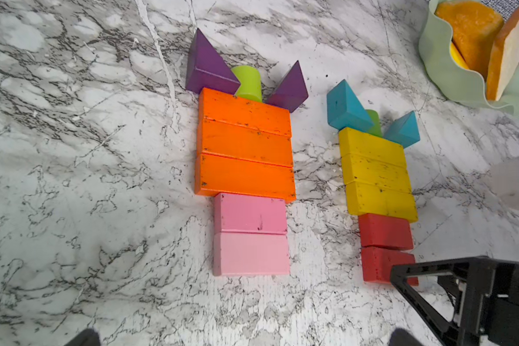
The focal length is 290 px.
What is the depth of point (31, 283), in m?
0.171
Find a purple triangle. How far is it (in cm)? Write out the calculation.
Location: (207, 69)
Endpoints: (186, 84), (221, 57)
Size in the image = sqrt((221 - 186)**2 + (84 - 57)**2) = 44 px
True size ~ 3.6 cm
Distance = focal length * true size / size in the image = 290 * 3.6 / 44 = 23.7 cm
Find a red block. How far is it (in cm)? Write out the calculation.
Location: (384, 231)
Endpoints: (384, 247), (387, 216)
Size in the image = sqrt((387 - 384)**2 + (247 - 216)**2) = 31 px
True size ~ 3.1 cm
Distance = focal length * true size / size in the image = 290 * 3.1 / 31 = 29.0 cm
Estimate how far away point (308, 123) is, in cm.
31.0
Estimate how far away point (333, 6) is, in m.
0.400
